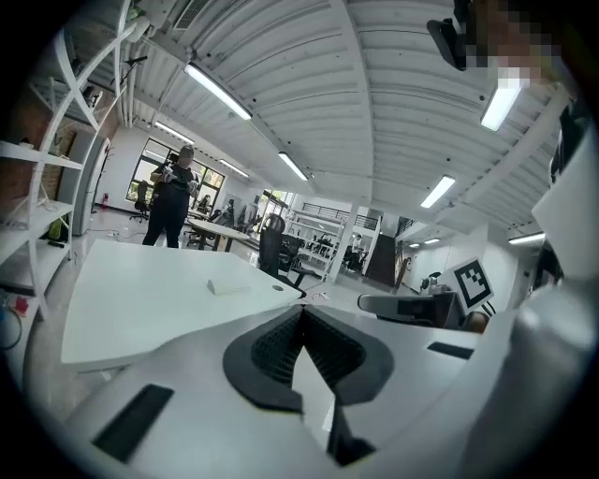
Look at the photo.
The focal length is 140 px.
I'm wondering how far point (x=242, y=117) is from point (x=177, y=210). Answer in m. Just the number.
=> 1.68
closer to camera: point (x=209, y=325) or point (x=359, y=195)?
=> point (x=209, y=325)
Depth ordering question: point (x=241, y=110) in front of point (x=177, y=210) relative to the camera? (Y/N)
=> N.
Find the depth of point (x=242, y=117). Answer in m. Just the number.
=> 1.70
